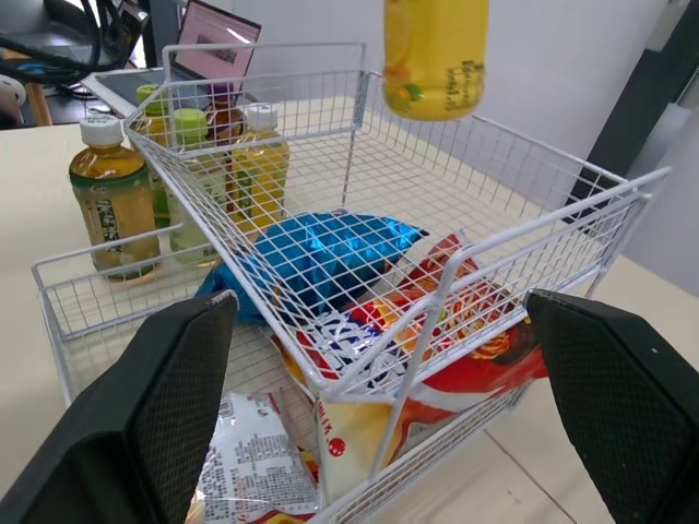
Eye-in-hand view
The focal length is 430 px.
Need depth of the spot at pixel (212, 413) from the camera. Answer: 84 mm from the camera.
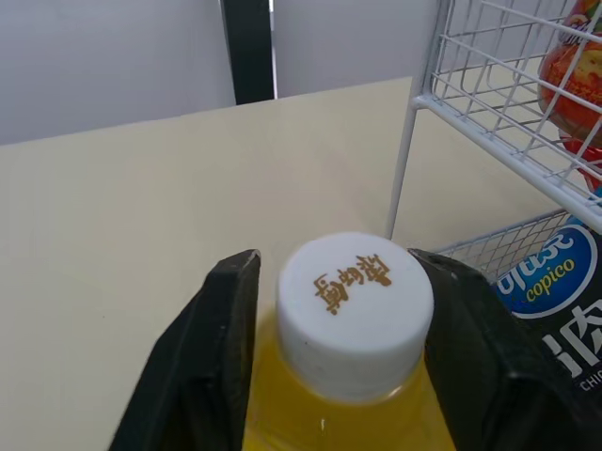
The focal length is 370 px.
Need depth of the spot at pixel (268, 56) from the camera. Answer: 580 mm from the camera.
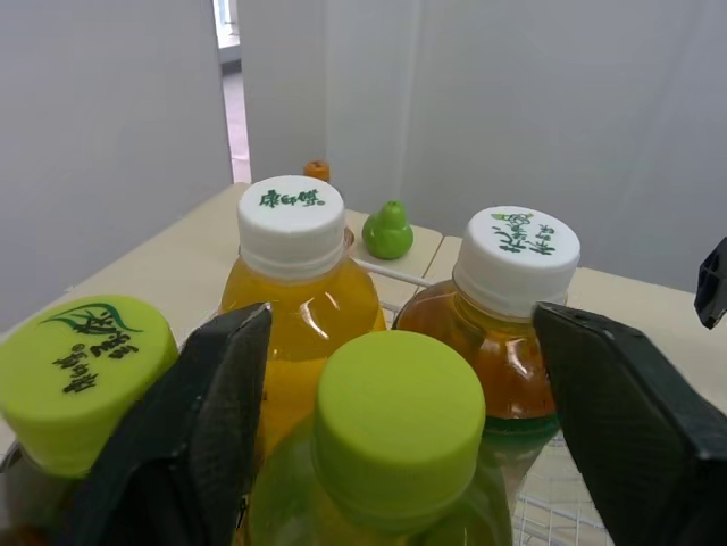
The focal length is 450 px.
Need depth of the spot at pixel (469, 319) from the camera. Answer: 132 mm from the camera.
